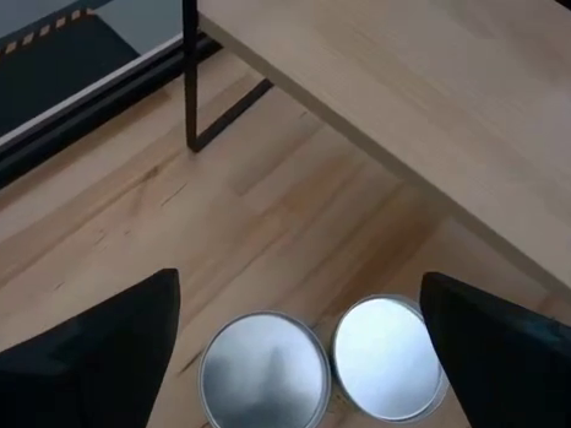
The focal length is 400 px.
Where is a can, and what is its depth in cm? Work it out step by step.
Position in the image: (264, 363)
Edges: (199, 376), (330, 376)
Apparent size = 330 - 199 = 131 px
Actual size ≈ 6.8 cm
Depth = focal length × actual size / apparent size = 400 × 6.8 / 131 = 20.8 cm
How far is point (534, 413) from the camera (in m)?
0.069
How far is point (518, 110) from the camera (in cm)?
23.3
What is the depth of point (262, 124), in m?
0.379
